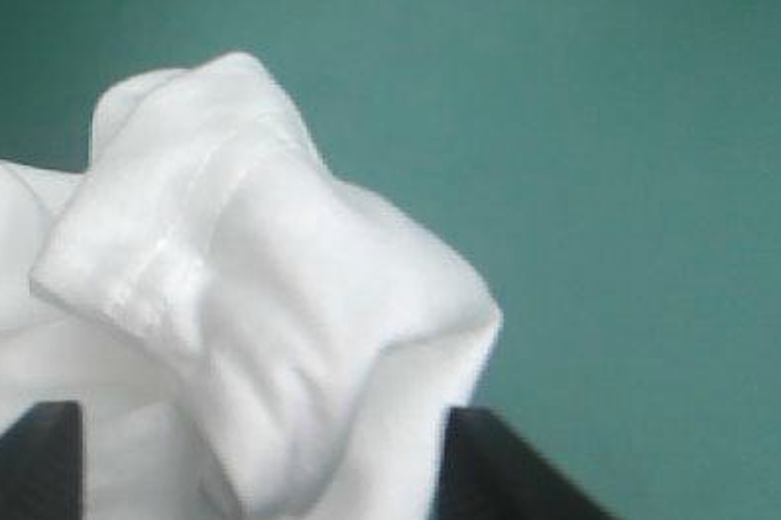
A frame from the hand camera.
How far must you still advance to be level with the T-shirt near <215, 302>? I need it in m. Estimated 0.023 meters.
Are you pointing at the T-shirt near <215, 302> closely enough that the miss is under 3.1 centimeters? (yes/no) Yes.
